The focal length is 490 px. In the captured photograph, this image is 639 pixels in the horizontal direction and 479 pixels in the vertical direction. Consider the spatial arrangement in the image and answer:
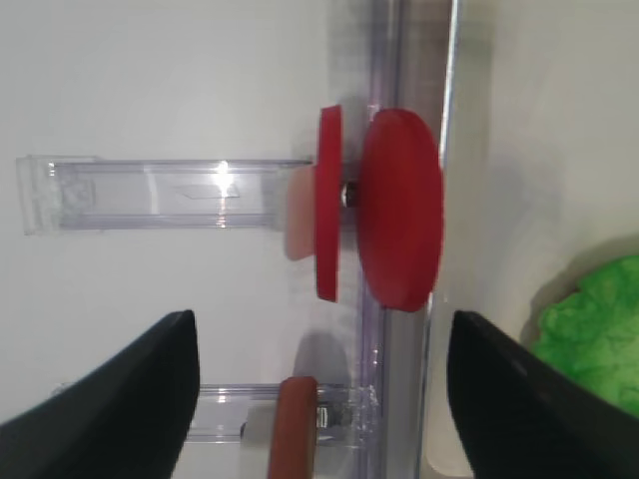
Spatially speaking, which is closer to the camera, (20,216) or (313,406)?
(313,406)

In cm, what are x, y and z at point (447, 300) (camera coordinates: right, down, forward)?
(6.8, 4.5, 26.2)

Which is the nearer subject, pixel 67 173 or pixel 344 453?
pixel 67 173

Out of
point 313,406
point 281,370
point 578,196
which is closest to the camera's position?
point 313,406

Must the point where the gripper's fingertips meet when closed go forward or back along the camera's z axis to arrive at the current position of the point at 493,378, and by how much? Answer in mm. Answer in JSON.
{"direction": "back", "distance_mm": 28}

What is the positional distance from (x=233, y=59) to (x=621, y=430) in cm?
21.4

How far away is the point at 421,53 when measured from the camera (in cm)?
23.2

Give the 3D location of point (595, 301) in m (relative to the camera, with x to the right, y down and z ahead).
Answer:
(0.132, 0.041, 0.238)

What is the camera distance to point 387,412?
0.907 ft

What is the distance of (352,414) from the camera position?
0.279 metres

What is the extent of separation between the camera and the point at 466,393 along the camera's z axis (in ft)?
0.352

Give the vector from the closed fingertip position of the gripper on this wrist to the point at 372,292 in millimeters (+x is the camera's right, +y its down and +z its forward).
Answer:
(22, 5, 93)

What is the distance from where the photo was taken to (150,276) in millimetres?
262

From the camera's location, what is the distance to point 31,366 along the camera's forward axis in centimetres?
27.5

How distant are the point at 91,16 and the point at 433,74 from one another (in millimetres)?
163

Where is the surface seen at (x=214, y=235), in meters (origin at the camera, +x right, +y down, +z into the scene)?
(-0.056, 0.009, 0.256)

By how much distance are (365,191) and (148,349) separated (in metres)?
0.137

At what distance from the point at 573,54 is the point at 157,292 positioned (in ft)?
0.785

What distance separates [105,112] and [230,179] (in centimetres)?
6.8

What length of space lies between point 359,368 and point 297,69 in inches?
6.47

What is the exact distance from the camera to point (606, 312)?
239 millimetres

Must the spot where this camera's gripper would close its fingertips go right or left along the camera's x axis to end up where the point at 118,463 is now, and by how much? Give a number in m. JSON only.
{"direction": "left", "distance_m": 0.033}

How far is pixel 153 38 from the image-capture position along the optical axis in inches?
9.17

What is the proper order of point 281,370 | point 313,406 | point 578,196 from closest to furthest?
point 313,406 → point 578,196 → point 281,370

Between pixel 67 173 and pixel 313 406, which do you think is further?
pixel 67 173

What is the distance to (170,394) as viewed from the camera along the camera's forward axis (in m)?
0.101

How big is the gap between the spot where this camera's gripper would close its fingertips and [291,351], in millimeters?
160
